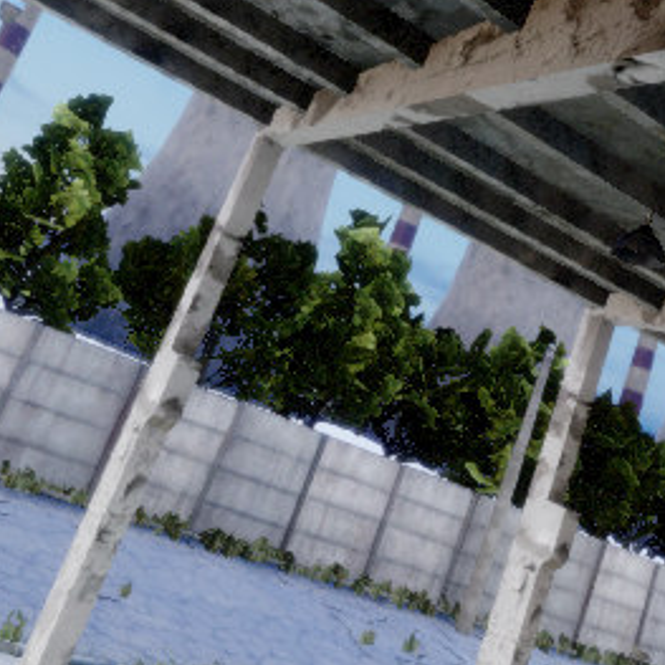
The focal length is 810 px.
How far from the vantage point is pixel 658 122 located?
248 inches

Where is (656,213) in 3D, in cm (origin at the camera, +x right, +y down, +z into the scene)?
(329, -126, 815)

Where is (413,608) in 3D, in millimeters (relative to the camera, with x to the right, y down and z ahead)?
(2426, 7730, 26766)

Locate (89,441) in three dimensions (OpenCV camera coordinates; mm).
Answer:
(-6401, 2549, 22622)

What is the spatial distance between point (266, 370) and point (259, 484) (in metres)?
3.75

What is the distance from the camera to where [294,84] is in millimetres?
8557

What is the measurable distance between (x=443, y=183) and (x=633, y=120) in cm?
296

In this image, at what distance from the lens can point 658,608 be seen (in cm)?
3319

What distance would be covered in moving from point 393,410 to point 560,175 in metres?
25.3

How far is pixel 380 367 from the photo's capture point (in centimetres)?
2887

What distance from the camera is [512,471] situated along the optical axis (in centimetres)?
2691

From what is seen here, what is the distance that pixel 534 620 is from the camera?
12132 mm

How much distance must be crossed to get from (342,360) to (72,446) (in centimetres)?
887

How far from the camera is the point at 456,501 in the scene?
93.1ft

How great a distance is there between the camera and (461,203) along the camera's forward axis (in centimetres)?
992

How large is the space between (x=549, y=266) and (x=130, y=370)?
14.1 meters

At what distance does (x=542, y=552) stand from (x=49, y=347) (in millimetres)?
14331

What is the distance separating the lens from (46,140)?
2376 centimetres

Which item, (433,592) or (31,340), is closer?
(31,340)
